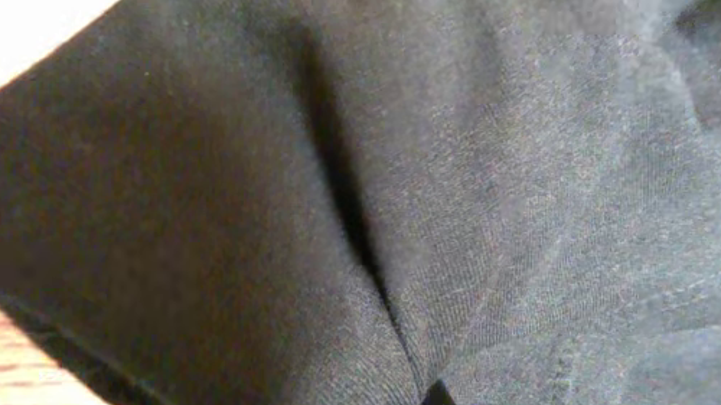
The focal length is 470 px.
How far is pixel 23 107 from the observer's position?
4.15 inches

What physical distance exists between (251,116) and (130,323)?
55 millimetres

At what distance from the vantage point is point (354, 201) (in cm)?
12.1

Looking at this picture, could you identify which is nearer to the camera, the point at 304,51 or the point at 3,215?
the point at 3,215

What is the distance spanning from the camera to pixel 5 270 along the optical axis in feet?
0.325

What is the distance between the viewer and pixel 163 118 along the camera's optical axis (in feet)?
0.366

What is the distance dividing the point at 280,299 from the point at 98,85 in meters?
0.063

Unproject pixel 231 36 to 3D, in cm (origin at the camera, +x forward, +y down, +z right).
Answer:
(11.8, -4.0, -3.1)

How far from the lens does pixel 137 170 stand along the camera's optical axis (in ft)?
0.358

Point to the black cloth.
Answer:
(502, 195)

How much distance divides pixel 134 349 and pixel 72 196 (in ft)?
0.117

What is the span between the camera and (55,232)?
103 mm

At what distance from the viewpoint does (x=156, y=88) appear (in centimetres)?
11.2

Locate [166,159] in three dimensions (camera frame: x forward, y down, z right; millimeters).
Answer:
(111, -10, -44)

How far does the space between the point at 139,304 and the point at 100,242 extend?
0.052 ft

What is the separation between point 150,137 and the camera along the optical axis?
0.363 ft
